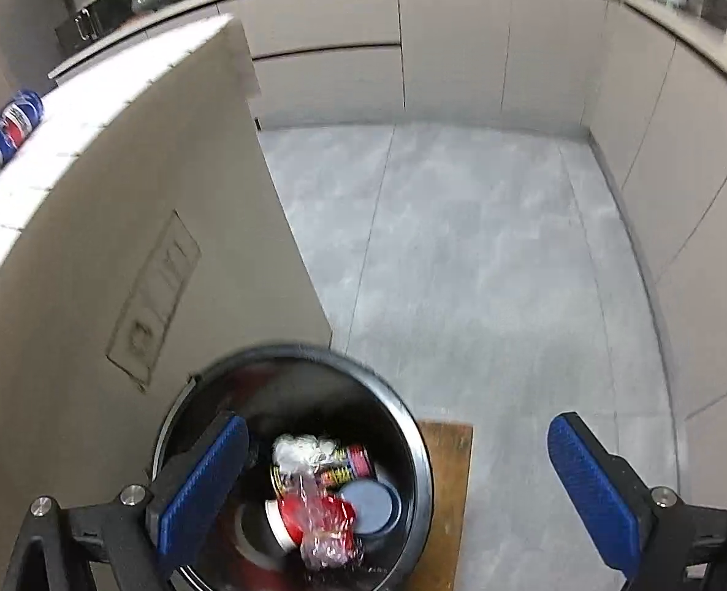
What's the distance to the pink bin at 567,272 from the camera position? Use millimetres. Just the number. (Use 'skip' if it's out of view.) skip
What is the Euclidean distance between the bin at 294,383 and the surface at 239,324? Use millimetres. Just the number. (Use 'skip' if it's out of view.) 240
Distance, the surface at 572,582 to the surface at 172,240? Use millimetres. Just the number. 1069
